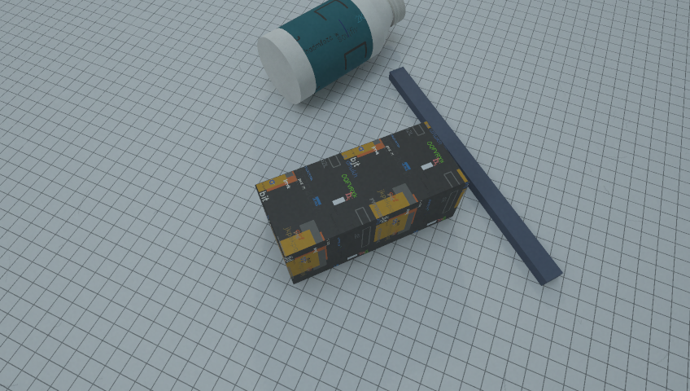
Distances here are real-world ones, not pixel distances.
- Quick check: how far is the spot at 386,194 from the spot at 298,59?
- 129 millimetres
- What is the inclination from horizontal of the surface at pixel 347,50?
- 67°
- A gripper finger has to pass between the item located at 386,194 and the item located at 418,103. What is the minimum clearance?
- 22 millimetres
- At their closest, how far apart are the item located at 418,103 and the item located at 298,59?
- 19 millimetres
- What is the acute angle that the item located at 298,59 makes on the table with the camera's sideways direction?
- 40°
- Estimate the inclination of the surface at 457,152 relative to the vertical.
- 89°
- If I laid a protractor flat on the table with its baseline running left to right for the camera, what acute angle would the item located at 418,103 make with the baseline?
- 64°
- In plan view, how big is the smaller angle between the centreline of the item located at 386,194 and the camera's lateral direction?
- 24°
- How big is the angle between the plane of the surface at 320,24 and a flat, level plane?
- 12°
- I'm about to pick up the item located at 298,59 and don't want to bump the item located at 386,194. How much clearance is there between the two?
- 77 millimetres
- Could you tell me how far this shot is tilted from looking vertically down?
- 29°
